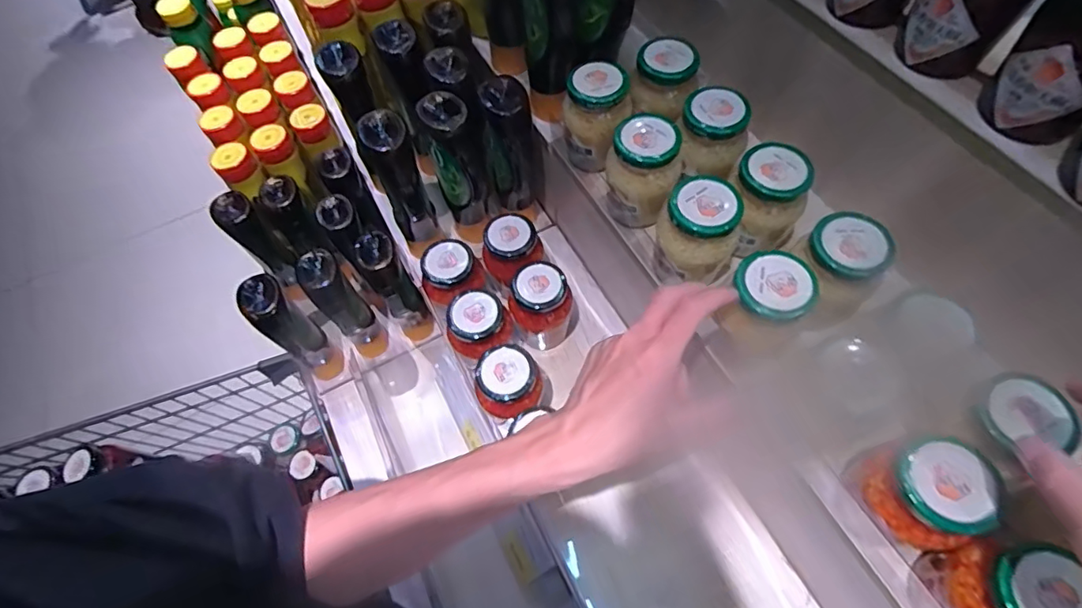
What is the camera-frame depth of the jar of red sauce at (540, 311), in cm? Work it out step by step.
Edge pixels: (543, 260), (543, 351)
Physical size across the view ≈ 10.4 cm
Size in the image = 351 - 260 = 91 px
Focal length ≈ 540 px
Depth = focal length · physical size / size in the image = 540 · 10.4 / 91 = 61.7 cm
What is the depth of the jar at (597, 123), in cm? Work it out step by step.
Edge pixels: (596, 61), (596, 172)
Physical size across the view ≈ 11.4 cm
Size in the image = 172 - 61 = 111 px
Depth = focal length · physical size / size in the image = 540 · 11.4 / 111 = 55.5 cm
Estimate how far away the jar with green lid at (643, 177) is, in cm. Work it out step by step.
Edge pixels: (643, 113), (643, 228)
Physical size across the view ≈ 11.0 cm
Size in the image = 228 - 113 = 115 px
Depth = focal length · physical size / size in the image = 540 · 11.0 / 115 = 51.7 cm
